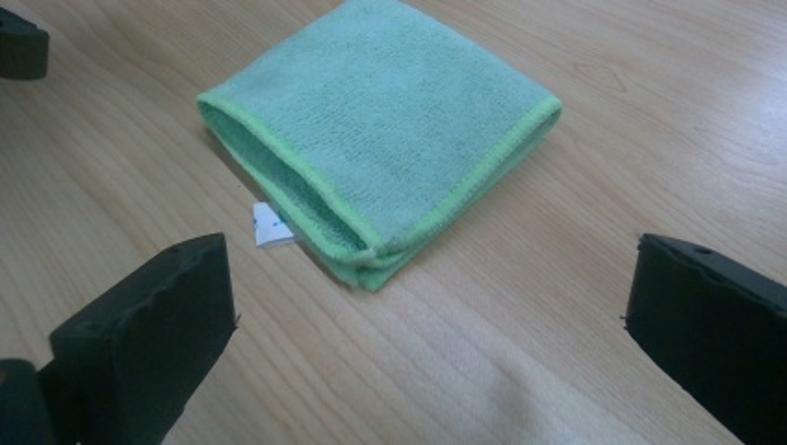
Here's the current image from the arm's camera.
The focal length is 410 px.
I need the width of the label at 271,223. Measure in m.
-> 0.013 meters
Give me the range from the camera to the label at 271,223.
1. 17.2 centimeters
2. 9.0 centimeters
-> 1
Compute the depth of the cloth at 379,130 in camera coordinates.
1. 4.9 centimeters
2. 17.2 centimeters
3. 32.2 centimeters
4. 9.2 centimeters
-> 2
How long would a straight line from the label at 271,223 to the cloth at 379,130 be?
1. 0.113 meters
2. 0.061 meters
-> 2
